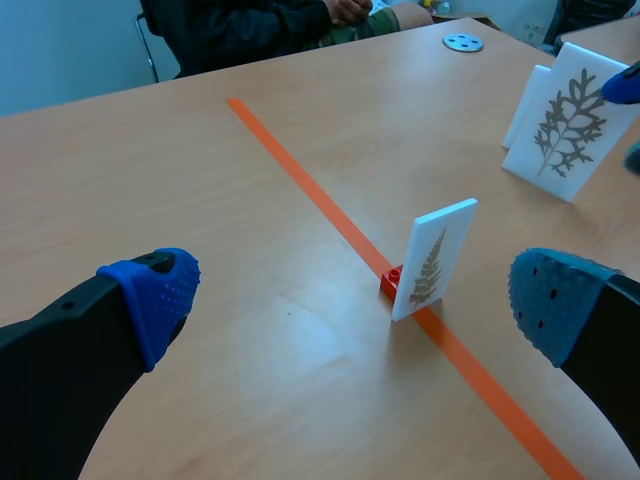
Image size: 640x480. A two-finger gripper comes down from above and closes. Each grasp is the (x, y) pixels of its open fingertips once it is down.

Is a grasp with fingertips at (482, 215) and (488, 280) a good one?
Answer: No

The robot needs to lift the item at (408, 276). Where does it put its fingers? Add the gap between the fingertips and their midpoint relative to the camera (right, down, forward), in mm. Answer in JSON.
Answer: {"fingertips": [[416, 215], [468, 265]], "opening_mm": 56, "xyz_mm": [87, -7, 292]}

